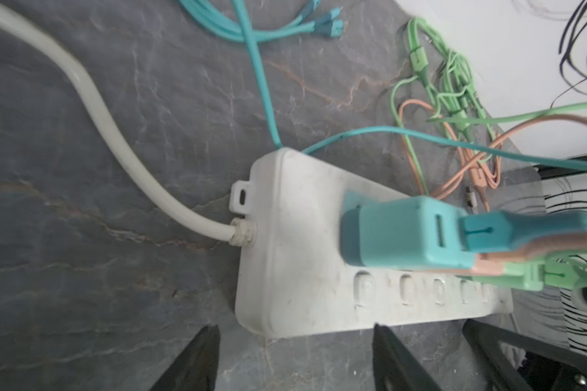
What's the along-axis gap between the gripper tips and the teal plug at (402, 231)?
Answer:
26 millimeters
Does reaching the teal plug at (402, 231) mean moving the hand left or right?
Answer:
right
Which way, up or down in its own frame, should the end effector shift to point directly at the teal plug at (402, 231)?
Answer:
up
